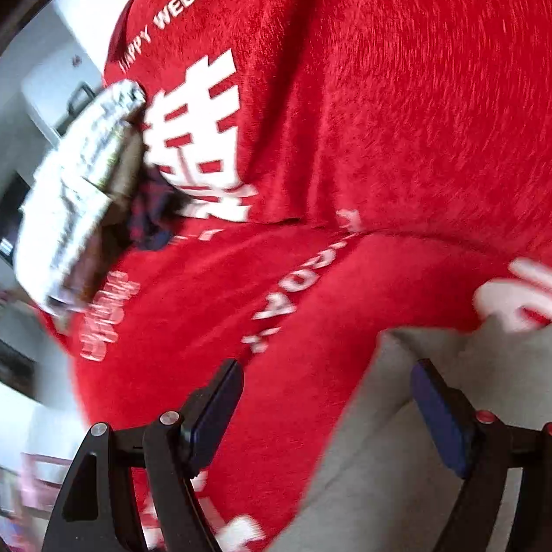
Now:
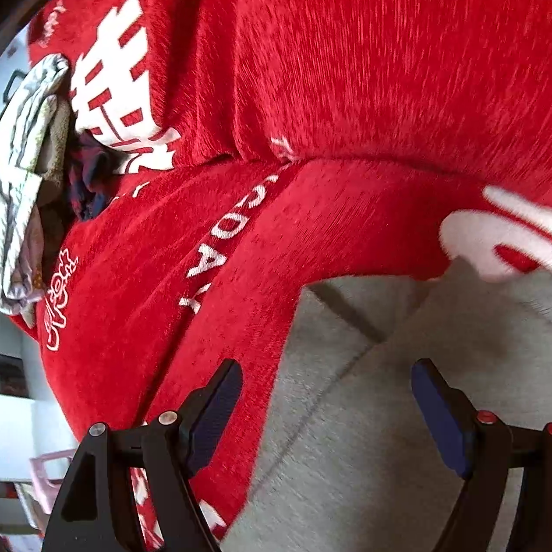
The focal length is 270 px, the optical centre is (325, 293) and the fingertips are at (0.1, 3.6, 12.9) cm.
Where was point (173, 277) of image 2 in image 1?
[239, 317]
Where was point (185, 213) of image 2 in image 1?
[254, 264]
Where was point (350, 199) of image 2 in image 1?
[405, 269]
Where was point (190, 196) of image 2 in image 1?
[258, 249]
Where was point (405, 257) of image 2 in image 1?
[447, 317]
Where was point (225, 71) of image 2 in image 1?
[310, 146]
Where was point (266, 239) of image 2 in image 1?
[334, 295]
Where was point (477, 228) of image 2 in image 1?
[504, 294]
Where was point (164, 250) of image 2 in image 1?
[231, 292]
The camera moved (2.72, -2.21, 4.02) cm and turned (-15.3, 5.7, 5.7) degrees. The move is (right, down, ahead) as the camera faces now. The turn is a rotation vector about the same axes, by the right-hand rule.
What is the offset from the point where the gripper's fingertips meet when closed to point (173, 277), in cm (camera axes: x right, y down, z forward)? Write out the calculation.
In image 1: (239, 317)
Lens distortion: too large to triangulate
Depth by eye ≈ 22.5 cm
Right of the camera ≈ -14.3 cm
Down from the camera ≈ -1.5 cm
From the fingertips = (right, down, depth) - fingertips = (-14.3, -1.5, 22.5) - (0.1, 3.6, 12.9) = (-14.4, -5.1, 9.6) cm
Would closing now pinch that exact spot? no
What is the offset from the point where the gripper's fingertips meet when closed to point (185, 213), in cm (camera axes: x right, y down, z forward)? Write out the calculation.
In image 1: (254, 264)
Lens distortion: too large to triangulate
Depth by eye ≈ 25.9 cm
Right of the camera ≈ -15.4 cm
Down from the camera ≈ -8.8 cm
From the fingertips = (right, down, depth) - fingertips = (-15.4, -8.8, 25.9) - (0.1, 3.6, 12.9) = (-15.5, -12.4, 13.0) cm
Would closing now pinch that exact spot? no
